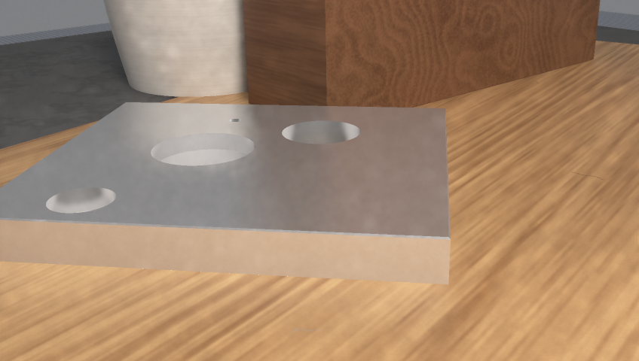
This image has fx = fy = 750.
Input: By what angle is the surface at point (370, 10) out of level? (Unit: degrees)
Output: 90
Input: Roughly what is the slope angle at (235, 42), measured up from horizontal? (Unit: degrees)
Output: 80
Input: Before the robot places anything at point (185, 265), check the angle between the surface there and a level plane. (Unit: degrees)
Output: 90
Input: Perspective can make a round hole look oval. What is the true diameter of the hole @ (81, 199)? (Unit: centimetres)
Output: 2.2
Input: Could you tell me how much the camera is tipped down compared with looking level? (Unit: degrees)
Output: 21
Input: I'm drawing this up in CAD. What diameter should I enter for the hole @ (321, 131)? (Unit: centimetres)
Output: 3.2
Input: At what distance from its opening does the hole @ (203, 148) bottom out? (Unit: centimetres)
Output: 0.7
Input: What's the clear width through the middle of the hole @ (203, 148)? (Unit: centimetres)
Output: 4.0
